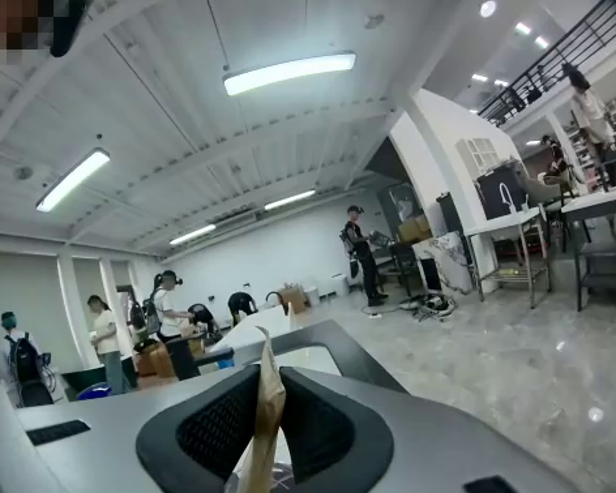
the surface at [427, 253]/the surface at [163, 98] closer to camera: The surface at [163, 98].
the surface at [440, 273] depth: 2.22 m.
distance from camera to the surface at [261, 98]: 1.93 m.
